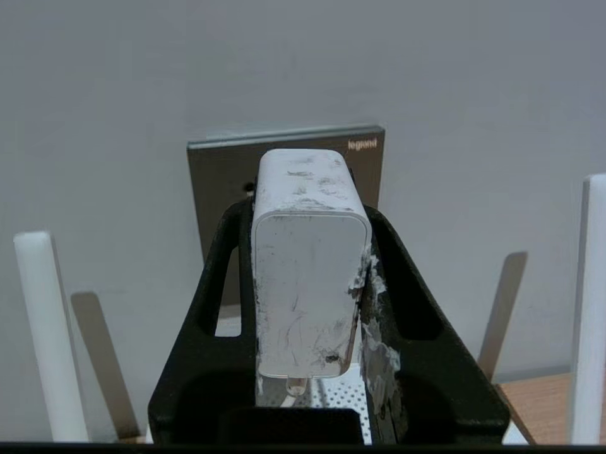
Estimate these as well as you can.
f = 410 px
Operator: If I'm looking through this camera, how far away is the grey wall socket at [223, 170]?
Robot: 6.6 inches from the camera.
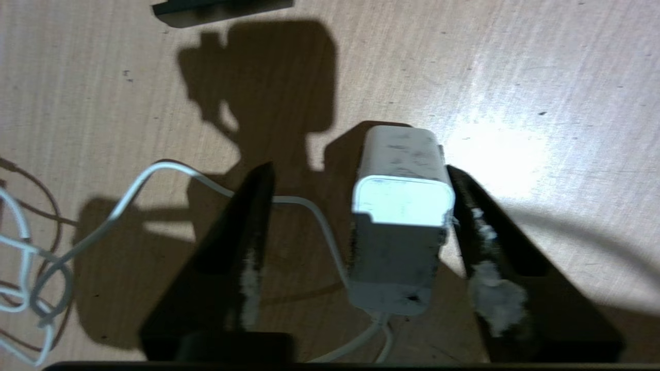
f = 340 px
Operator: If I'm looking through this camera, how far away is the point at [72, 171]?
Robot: 7.1 inches from the camera.
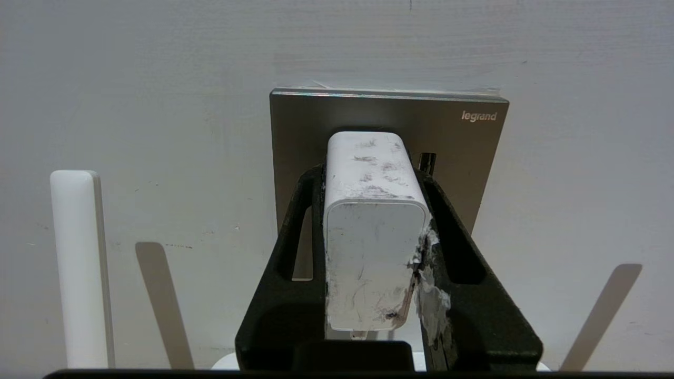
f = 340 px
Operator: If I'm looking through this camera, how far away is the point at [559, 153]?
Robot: 5.3 inches from the camera.
